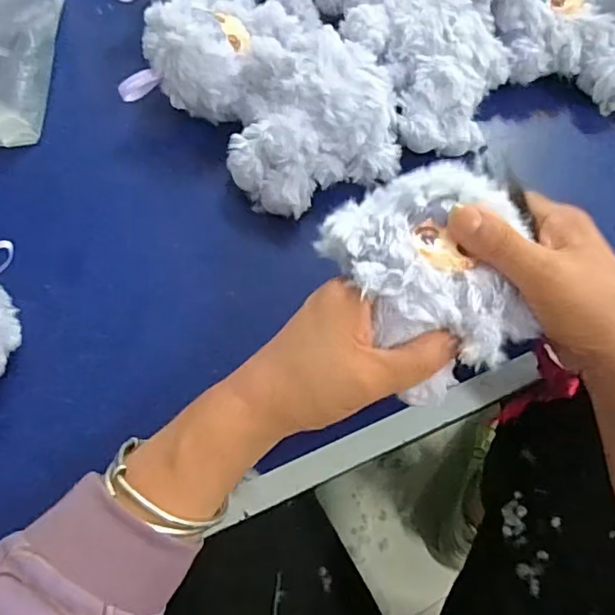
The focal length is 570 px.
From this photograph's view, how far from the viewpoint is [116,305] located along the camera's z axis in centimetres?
38.9

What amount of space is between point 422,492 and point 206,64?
2.221 feet

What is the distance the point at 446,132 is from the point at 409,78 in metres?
0.048

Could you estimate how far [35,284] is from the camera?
390mm

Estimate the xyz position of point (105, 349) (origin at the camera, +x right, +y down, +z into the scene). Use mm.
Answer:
(-131, 28, 376)

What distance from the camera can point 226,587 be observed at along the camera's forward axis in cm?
42.0

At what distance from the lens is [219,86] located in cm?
40.6

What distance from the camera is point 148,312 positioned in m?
0.389

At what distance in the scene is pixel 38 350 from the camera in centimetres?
37.6

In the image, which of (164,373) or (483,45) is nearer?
(164,373)

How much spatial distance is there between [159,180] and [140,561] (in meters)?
0.266

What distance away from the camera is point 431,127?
0.400 m

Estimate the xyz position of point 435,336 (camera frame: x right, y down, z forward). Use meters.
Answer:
(0.068, 0.016, 0.296)

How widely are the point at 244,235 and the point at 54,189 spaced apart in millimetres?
146

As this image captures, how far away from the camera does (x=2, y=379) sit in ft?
1.200

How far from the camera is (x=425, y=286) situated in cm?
28.9

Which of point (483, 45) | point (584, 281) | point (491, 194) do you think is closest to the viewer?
point (584, 281)

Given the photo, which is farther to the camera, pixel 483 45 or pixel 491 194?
pixel 483 45

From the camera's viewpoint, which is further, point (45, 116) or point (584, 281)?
point (45, 116)

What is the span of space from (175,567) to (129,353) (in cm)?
13.7

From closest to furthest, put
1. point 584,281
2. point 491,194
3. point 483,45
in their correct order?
1. point 584,281
2. point 491,194
3. point 483,45

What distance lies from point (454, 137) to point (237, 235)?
0.568 feet

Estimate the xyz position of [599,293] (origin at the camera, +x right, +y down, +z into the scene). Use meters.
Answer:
(0.144, -0.007, 0.272)
